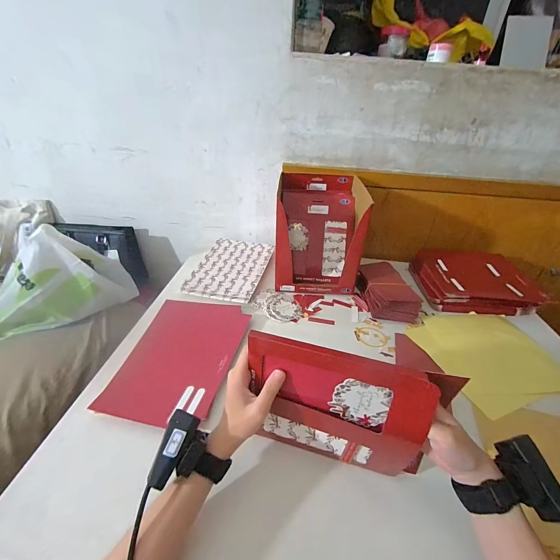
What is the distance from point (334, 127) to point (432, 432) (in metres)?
0.701

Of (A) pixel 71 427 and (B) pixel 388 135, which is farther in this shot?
(B) pixel 388 135

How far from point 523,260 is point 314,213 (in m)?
0.754

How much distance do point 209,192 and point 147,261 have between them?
0.335 metres

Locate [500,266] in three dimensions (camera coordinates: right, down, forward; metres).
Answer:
(0.598, -0.036, 0.709)

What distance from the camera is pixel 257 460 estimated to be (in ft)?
1.236

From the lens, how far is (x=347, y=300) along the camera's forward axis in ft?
2.220

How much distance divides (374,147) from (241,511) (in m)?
0.803

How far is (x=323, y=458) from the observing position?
0.389 metres

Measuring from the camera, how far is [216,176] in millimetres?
815

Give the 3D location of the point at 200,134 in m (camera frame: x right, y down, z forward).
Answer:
(-0.215, -0.399, 0.759)

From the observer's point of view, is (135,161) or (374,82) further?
(135,161)

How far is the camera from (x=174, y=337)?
0.541 metres

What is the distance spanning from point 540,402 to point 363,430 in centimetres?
39.4

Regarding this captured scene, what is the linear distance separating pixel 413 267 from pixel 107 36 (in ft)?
3.126

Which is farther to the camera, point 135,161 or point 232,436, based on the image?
point 135,161

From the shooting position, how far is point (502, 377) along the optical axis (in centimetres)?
48.8

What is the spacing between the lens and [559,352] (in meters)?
0.554

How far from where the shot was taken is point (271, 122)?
2.359ft

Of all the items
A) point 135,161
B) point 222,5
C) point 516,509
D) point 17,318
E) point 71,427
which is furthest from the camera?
point 135,161

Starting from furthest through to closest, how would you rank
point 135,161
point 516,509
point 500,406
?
point 135,161 → point 500,406 → point 516,509

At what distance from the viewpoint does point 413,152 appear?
0.711m

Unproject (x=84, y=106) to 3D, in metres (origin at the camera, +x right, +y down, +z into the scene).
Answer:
(-0.509, -0.455, 0.740)
